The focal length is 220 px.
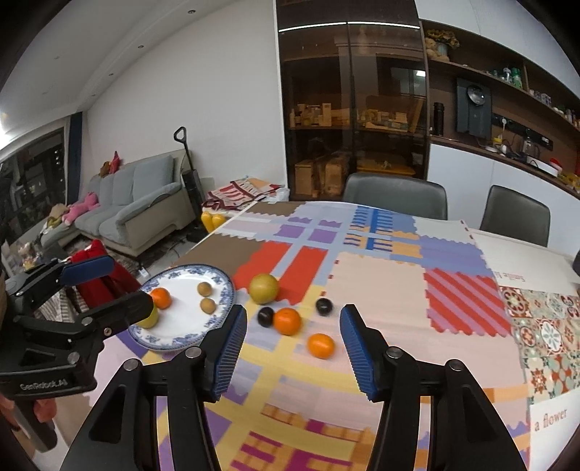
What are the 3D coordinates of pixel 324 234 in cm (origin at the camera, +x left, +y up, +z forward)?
(-7.7, 3.8, 55.5)

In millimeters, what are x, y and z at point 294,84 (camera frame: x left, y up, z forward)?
(-3, 1015, 1100)

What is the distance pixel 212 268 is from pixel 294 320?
0.726 feet

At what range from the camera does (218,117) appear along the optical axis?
1.598 m

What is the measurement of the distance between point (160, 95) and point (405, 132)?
235.2 cm

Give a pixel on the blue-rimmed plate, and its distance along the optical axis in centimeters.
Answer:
[227,290], 37.7 centimeters

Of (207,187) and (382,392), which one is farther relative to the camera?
(207,187)

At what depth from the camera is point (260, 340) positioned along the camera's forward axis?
299 millimetres

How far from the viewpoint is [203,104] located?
156.5 centimetres

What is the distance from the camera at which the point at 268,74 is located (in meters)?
1.281

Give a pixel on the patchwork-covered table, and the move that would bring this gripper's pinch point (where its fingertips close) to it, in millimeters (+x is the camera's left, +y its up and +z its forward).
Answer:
(363, 275), offset (-130, -13, 280)

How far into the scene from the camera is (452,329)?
0.274m

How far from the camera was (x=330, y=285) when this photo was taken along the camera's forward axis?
15.51 inches

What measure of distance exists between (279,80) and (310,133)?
1.319ft

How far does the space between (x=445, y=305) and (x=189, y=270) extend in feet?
1.643

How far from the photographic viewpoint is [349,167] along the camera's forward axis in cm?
128.7

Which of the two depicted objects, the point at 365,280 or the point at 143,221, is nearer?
the point at 365,280

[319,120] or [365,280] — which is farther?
[319,120]

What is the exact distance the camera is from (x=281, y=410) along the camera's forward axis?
0.686 feet
